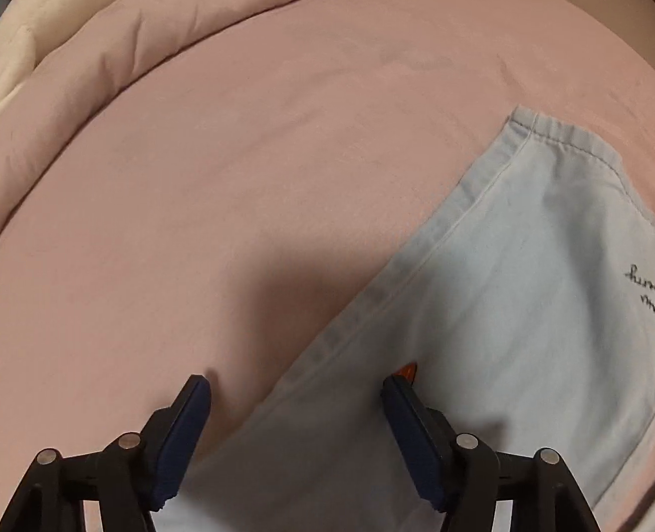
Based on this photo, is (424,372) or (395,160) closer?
(424,372)

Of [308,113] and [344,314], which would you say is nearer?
[344,314]

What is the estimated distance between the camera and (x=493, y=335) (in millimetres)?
107

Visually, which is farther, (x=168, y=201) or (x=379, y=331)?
(x=168, y=201)

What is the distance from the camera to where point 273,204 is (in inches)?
5.57

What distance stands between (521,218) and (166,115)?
0.228 metres

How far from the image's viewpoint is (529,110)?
142 mm

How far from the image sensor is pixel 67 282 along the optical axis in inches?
5.86

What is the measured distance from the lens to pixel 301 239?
133 mm

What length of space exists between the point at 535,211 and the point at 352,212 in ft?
0.290

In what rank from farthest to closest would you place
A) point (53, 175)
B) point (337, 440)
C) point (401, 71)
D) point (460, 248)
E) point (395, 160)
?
point (53, 175) → point (401, 71) → point (395, 160) → point (460, 248) → point (337, 440)

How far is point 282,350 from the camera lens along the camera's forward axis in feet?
0.381

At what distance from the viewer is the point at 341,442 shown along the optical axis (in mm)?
101

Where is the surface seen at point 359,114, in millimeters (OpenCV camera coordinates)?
(19, -83, 155)

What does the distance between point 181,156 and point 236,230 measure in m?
0.073

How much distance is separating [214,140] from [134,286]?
3.74 inches

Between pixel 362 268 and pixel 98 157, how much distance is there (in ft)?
0.726

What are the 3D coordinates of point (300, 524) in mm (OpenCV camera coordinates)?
(-8, 99, 89)

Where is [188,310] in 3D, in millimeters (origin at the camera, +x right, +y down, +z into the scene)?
(-62, 19, 129)

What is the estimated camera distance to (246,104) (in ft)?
0.566

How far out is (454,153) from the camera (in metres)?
0.139

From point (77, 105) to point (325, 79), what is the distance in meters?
0.227

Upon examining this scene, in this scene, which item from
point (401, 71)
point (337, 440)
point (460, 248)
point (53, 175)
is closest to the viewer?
point (337, 440)
